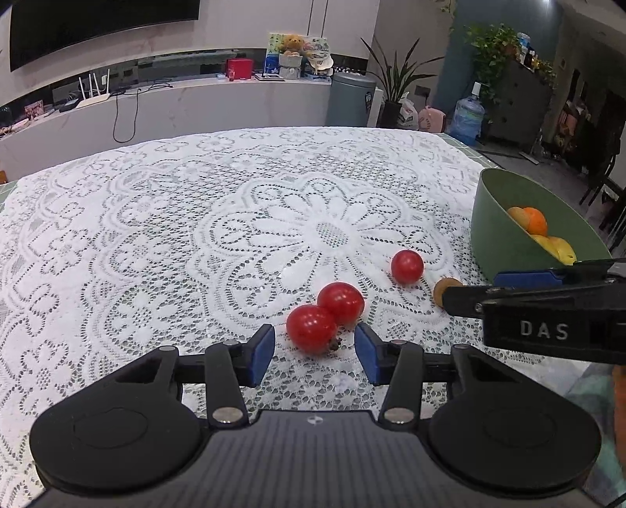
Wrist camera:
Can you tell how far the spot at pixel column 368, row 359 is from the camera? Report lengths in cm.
Roughly 11.2cm
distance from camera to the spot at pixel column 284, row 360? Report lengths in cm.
Roughly 17.9cm
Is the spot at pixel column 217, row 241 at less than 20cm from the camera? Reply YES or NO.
NO
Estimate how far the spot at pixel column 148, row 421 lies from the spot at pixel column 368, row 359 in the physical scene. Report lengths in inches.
Roughly 3.4in
